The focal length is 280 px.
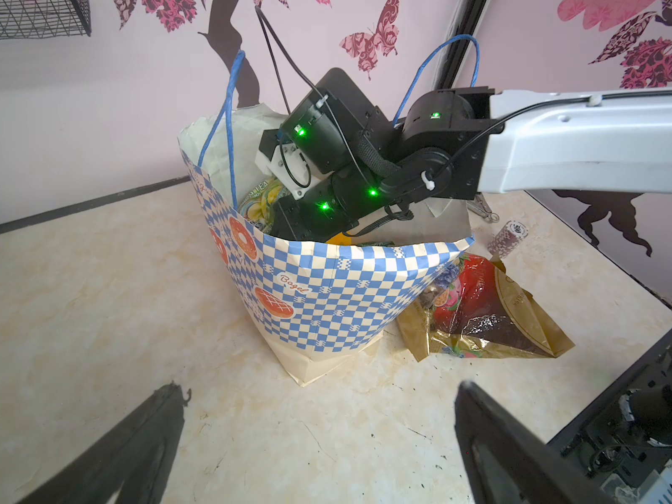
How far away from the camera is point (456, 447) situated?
1.355ft

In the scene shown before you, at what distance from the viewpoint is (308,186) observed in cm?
30.4

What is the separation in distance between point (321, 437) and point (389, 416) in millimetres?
102

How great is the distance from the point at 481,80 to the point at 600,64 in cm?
26.2

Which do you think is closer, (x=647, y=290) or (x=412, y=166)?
(x=412, y=166)

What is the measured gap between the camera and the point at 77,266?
0.474 m

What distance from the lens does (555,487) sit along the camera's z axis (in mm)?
63

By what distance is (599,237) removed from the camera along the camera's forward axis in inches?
28.43

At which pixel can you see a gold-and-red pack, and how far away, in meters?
(484, 311), 0.459 meters

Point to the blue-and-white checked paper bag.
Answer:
[326, 297]

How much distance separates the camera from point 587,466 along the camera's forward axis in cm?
42.4

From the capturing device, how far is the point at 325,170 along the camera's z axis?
0.262 metres

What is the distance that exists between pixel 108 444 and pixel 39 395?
0.489m

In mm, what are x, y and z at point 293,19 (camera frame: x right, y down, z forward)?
(-89, -453, 561)

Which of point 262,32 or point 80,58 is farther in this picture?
point 262,32

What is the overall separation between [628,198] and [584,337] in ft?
1.103

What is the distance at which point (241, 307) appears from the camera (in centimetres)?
47.6

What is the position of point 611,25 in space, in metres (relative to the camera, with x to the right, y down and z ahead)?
(0.537, -0.416, 0.577)

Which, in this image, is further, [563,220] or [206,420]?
[563,220]
